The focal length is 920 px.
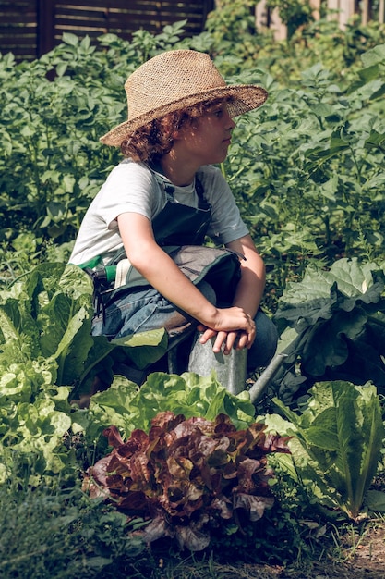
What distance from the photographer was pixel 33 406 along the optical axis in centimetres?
260

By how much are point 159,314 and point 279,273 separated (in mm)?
1292

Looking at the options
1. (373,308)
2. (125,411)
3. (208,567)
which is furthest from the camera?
(373,308)

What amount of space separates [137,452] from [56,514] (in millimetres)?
260

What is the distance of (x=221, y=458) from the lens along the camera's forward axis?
2.32 metres

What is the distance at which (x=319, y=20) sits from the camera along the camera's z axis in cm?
958

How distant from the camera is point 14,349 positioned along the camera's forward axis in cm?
283

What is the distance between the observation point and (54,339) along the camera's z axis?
2.85 meters

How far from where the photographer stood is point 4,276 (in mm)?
4574

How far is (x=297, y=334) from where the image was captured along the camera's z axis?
3264 mm

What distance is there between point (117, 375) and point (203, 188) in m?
0.82

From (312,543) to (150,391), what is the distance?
61 centimetres

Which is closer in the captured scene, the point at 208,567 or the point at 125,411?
the point at 208,567

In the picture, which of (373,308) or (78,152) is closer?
(373,308)

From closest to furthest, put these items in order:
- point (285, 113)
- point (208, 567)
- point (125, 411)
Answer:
point (208, 567), point (125, 411), point (285, 113)

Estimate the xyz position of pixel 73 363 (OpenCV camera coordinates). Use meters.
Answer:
(-0.37, 0.23, 2.88)

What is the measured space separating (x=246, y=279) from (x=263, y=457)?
935mm

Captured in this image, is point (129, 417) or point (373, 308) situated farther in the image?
point (373, 308)

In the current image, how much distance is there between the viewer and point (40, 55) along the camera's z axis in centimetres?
925

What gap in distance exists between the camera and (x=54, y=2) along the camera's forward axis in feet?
30.4

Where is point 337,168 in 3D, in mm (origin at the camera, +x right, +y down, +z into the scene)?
(746, -620, 4723)

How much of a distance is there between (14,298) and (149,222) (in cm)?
49

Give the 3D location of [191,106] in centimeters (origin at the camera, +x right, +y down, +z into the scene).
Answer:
(0, -62, 312)
